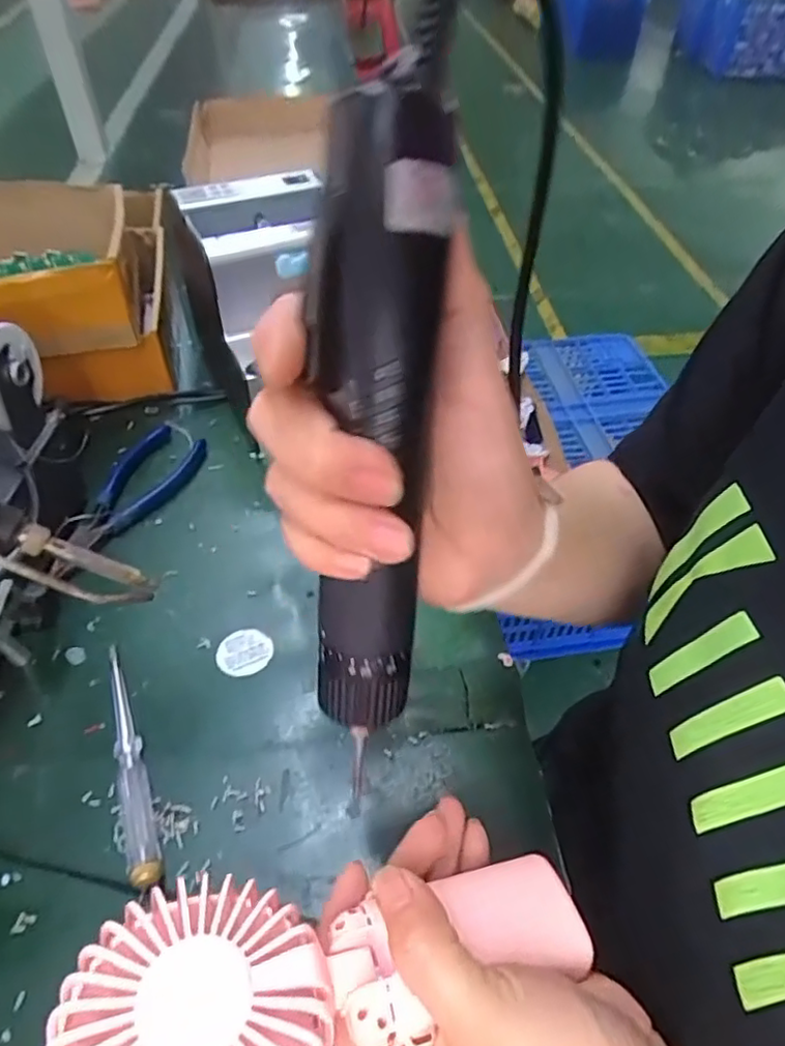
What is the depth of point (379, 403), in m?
0.184
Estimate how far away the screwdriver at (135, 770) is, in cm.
34.3
